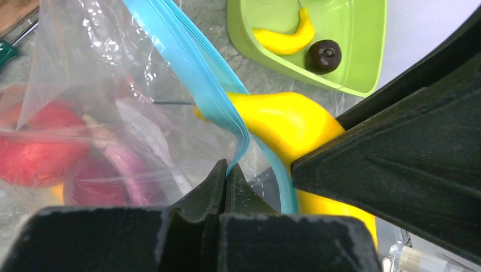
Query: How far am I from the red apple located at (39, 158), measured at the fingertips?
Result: 23.0 cm
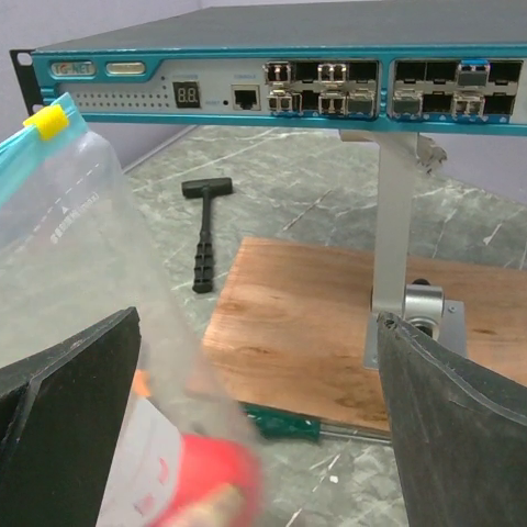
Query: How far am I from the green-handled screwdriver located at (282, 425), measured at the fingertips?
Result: 31.5 cm
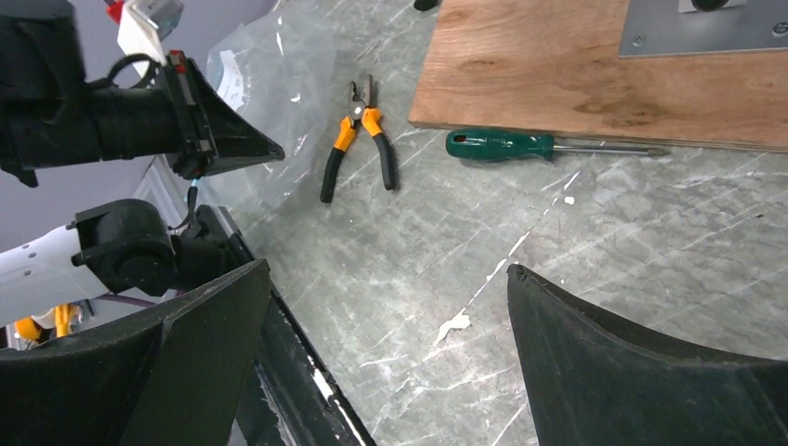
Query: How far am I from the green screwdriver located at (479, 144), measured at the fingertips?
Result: 20.7 cm
